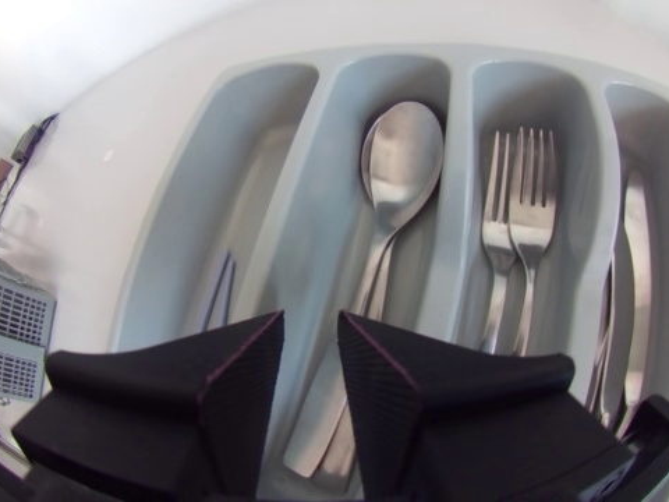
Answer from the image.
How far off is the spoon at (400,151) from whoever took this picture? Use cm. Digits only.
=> 14.7
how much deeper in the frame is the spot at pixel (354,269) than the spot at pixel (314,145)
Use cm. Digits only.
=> 3.0
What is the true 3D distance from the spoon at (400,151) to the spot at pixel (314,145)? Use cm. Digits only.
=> 4.5
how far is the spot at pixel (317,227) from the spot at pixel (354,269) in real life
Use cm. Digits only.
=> 3.3
